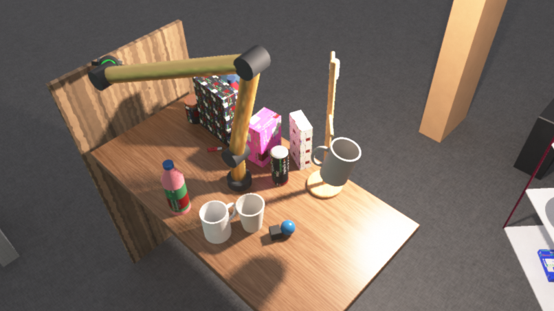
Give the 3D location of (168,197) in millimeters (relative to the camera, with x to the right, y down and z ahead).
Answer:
(-312, 121, 1310)

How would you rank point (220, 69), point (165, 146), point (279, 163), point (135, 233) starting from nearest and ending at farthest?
point (220, 69) < point (279, 163) < point (165, 146) < point (135, 233)

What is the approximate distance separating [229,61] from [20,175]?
2.086 meters

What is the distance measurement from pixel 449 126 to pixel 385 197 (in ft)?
2.041

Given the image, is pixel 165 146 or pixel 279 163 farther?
pixel 165 146

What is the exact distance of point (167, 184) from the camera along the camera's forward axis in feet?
4.154

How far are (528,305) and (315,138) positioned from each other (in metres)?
1.369

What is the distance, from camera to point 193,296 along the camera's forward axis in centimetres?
205.3

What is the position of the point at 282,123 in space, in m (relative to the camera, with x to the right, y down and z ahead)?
(0.036, -0.198, 2.837)

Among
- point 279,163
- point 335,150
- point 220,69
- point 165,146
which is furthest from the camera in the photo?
point 165,146

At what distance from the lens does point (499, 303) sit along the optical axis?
78.46 inches

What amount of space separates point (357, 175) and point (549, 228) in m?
0.947

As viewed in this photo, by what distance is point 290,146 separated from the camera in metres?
1.508

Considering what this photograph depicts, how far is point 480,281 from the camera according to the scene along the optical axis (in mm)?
2069

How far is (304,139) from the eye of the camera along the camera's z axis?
1382 mm

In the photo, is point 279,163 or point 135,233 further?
point 135,233

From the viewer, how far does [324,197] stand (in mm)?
1388

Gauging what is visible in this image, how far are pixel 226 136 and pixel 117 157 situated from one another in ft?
1.249

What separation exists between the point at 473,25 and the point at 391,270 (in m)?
1.208

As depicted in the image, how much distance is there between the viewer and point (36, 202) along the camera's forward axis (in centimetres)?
245.5

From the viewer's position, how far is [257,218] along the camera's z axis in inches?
49.65

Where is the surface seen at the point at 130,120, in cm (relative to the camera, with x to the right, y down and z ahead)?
(-55.5, -13.3, 172.1)
